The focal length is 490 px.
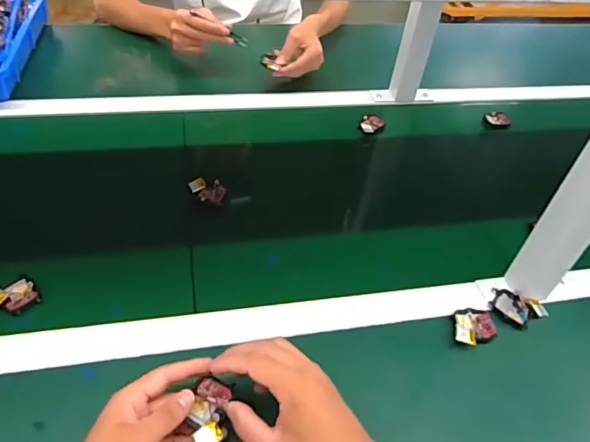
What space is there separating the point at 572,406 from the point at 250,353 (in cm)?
34.7

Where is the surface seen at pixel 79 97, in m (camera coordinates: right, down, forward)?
(-0.372, -0.215, 0.818)

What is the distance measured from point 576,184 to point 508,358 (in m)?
0.20

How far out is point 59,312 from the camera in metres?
0.55

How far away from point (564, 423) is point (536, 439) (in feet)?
0.12

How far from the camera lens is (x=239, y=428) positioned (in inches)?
16.37

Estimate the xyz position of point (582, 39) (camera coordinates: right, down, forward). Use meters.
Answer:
(0.524, -0.333, 0.859)

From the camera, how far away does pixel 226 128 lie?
853mm

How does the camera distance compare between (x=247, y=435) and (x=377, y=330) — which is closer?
(x=247, y=435)

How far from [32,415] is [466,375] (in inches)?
16.93

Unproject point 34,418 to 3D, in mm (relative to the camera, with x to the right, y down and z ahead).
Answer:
(-241, 179, 469)

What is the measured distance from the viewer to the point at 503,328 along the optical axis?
56.7 centimetres

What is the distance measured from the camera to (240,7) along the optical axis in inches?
41.81

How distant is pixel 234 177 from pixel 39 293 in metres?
0.80

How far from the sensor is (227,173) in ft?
4.25

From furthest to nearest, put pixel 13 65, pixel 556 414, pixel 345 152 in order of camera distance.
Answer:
pixel 345 152 → pixel 13 65 → pixel 556 414

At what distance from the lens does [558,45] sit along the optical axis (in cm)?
90.1

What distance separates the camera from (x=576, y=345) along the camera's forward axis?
1.851 feet

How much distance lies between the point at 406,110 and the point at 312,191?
526mm

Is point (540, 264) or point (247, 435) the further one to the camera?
point (540, 264)

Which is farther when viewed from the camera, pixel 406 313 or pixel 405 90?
pixel 405 90

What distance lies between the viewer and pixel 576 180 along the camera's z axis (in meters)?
0.49

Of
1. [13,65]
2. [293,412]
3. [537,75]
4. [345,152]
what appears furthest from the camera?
[345,152]
